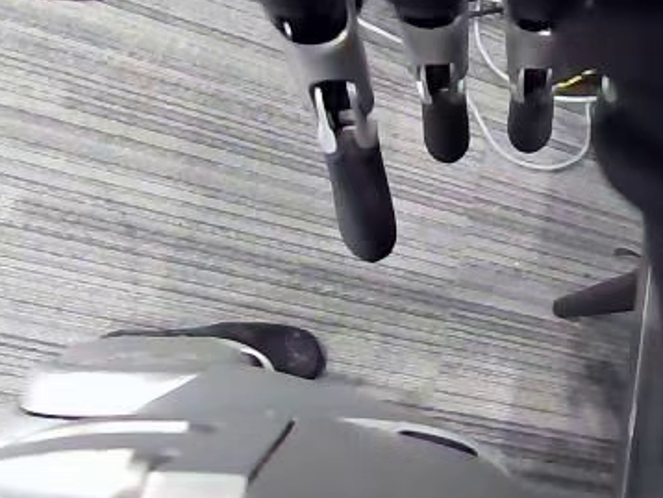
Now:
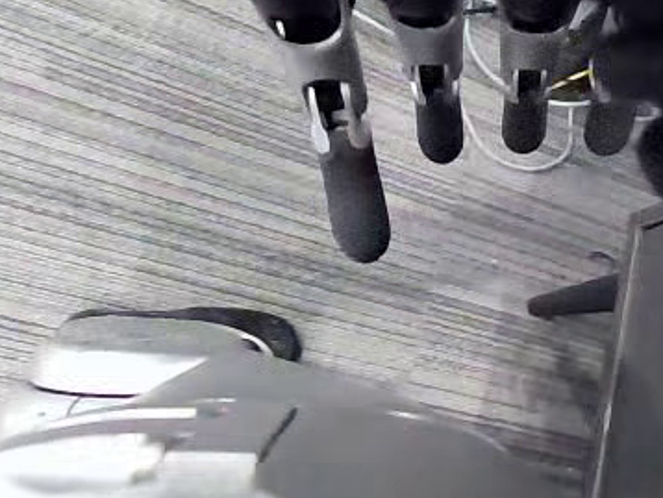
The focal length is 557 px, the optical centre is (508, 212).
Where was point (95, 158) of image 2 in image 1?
[117, 182]
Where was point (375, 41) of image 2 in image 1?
[384, 50]
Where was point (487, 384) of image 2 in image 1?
[516, 389]
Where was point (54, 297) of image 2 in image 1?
[84, 319]
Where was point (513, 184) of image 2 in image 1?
[531, 184]
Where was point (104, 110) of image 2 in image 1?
[124, 135]
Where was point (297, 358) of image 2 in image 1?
[320, 370]
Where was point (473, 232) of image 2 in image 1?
[492, 235]
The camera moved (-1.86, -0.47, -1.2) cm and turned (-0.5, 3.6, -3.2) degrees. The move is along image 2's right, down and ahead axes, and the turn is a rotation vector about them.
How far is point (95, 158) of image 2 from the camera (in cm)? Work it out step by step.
Same point in image 1: (117, 182)
Lens distortion: small
Corrected for the turn = (117, 182) rotated by (0.5, -3.6, 3.2) degrees = (65, 152)
Shift in x = 65 - 95 = -30 px
Pixels from centre = 65 - 508 = -443 px
Depth = (focal length * move right - pixels from centre * move ahead) / shift = (557 * (-1.86) - (-443) * (-1.2)) / (-30) = (-1036.02 - 531.6) / (-30) = -1567.62 / (-30) = 52.3 cm
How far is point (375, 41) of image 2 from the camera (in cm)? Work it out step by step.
Same point in image 1: (384, 50)
Lens distortion: small
Corrected for the turn = (384, 50) rotated by (0.5, -3.6, 3.2) degrees = (356, 34)
Shift in x = 356 - 375 = -19 px
Pixels from centre = 356 - 508 = -152 px
Depth = (focal length * move right - pixels from centre * move ahead) / shift = (557 * (-1.86) - (-152) * (-1.2)) / (-19) = (-1036.02 - 182.4) / (-19) = -1218.42 / (-19) = 64.1 cm
